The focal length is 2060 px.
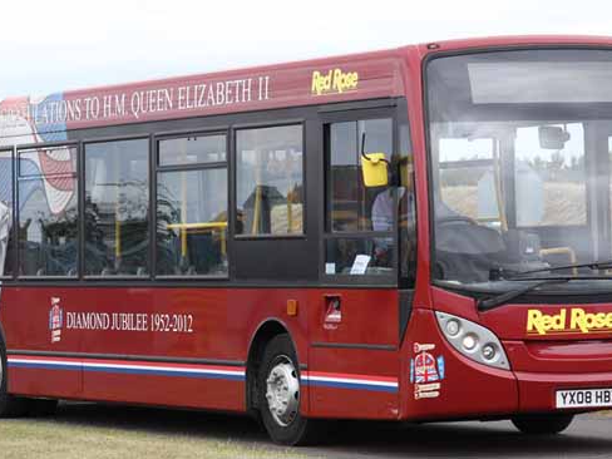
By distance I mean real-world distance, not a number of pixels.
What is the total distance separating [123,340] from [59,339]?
1212 mm

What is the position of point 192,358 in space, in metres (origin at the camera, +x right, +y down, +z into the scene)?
(-0.98, 1.11, 17.73)

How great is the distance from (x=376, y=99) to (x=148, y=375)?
14.0ft

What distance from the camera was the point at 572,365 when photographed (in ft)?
48.8

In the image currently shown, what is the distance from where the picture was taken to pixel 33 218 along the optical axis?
2028 cm

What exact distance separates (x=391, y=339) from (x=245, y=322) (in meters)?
2.17

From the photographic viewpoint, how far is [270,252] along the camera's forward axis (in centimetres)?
1655

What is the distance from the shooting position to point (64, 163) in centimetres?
1981

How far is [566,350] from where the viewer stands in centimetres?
1486

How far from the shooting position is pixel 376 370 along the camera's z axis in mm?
15231

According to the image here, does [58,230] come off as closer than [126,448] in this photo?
No

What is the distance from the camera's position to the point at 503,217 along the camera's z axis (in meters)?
14.9

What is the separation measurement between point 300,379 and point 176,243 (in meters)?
2.36

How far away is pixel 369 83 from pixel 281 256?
1.76 meters

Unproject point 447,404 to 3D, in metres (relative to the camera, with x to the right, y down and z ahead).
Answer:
(1.00, 1.24, 14.63)

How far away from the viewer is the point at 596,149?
1525 cm

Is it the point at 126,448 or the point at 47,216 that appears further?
the point at 47,216

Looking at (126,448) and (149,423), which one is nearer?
(126,448)

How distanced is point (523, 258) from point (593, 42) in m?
1.80

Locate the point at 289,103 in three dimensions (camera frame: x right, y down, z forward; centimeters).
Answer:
(-14, -101, 1649)

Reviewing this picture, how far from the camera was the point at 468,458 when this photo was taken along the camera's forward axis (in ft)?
49.3
